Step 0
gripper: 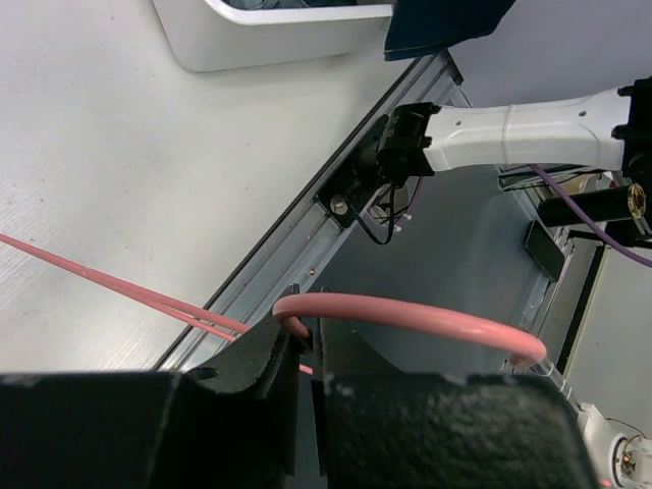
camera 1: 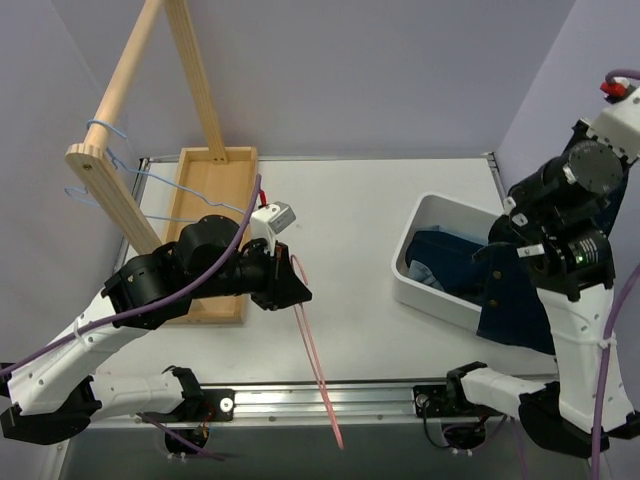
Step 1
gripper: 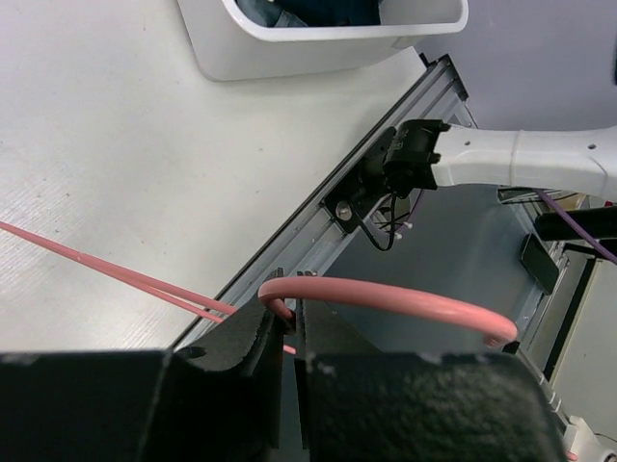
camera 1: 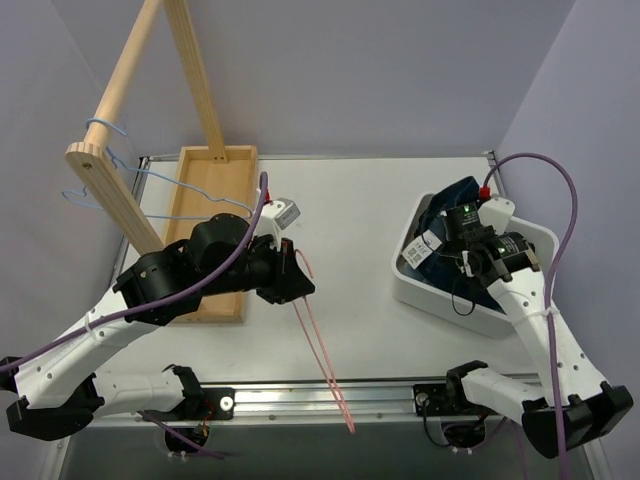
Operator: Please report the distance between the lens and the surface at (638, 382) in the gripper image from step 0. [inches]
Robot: 79.9
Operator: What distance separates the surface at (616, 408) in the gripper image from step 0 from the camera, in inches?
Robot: 80.1
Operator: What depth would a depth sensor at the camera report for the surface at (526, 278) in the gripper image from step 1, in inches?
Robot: 32.3
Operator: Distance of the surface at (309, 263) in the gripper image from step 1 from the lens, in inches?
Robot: 21.4
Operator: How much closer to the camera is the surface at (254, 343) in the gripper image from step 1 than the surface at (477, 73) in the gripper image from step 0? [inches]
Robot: 25.3
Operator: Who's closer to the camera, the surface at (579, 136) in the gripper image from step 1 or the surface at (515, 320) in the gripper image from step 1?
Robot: surface at (579, 136) in the gripper image from step 1
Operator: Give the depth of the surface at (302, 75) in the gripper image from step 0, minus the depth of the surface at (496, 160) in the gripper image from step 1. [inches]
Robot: 5.9
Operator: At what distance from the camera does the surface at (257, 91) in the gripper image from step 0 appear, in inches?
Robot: 20.8
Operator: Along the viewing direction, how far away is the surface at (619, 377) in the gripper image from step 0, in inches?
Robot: 82.8
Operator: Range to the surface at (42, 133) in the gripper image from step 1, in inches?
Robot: 15.3
